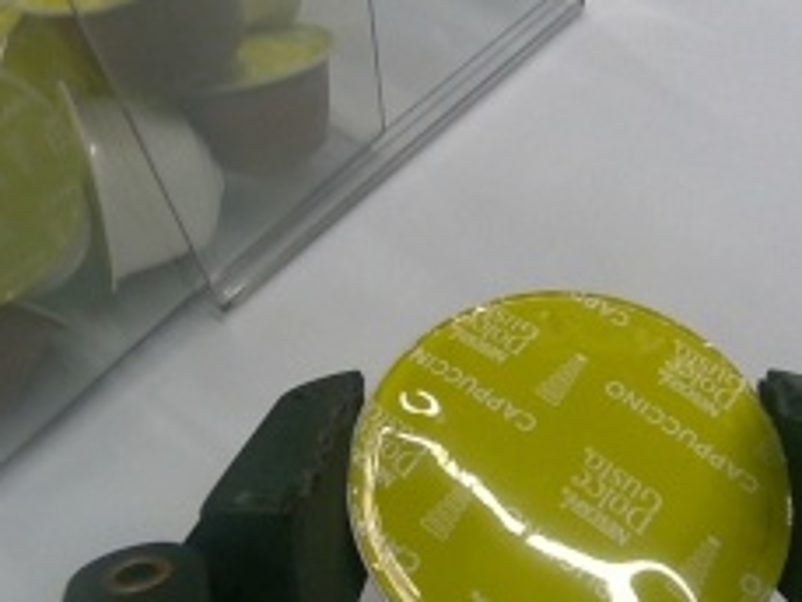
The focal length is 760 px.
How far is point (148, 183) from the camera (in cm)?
17.8
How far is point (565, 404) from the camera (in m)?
0.093
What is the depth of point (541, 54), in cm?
28.3
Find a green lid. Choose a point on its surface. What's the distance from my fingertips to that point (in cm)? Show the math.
Where the fingertips would meet: pixel (556, 428), depth ~ 11.2 cm
Green lid: pixel (565, 495), depth ~ 8.8 cm
Forward = object depth - fingertip depth = 8.8 - 11.2 = -2.4 cm
Right of the fingertips ~ -0.1 cm
Down from the fingertips ~ 0.6 cm
Total distance = sqrt(forward**2 + right**2 + down**2) = sqrt((-2.4)**2 + (-0.1)**2 + 0.6**2) = 2.5 cm
